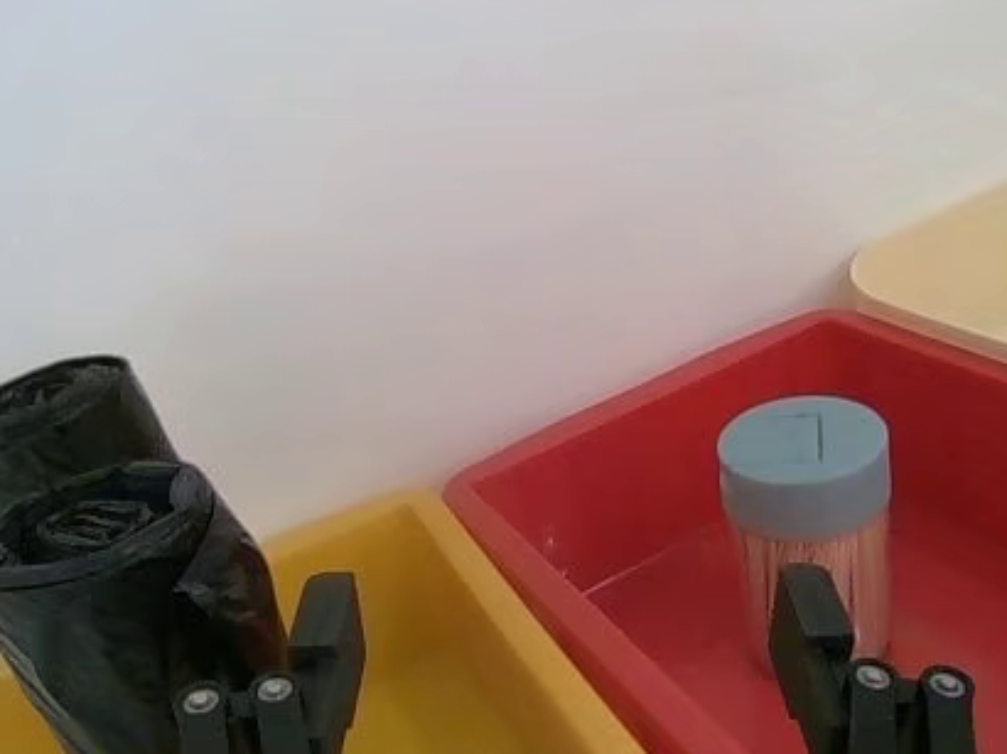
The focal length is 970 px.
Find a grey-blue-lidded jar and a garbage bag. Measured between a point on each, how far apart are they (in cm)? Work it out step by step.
Grey-blue-lidded jar: at (801, 460), depth ≈ 28.8 cm
Garbage bag: at (77, 416), depth ≈ 21.7 cm
Difference in the image plane ≈ 18.3 cm
Depth difference = 28.8 − 21.7 = 7.1 cm
Total distance = √(difference in the image plane² + depth difference²) = √(18.3² + 7.1²) = 19.6 cm
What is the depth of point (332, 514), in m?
0.34
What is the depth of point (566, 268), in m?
0.36
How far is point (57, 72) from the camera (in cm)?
25.6
